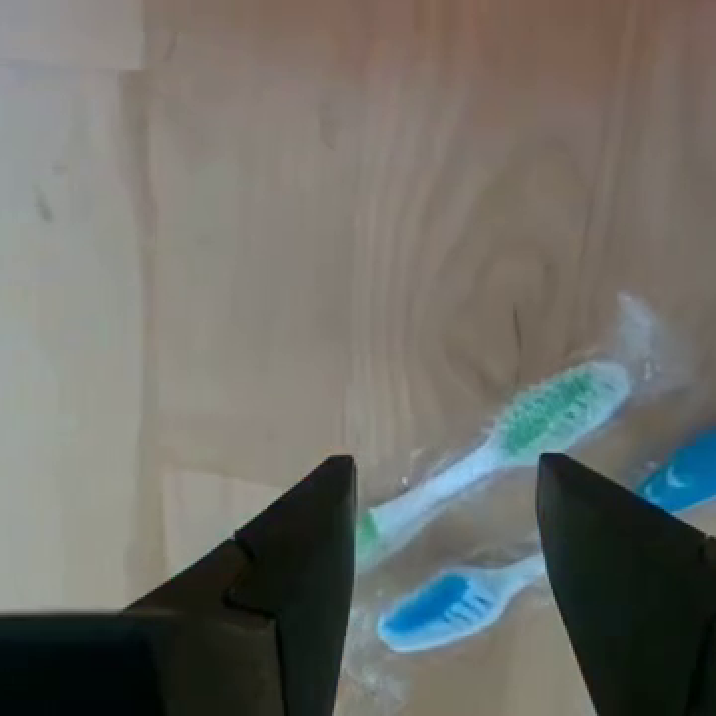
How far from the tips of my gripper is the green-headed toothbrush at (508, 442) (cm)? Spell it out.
four centimetres
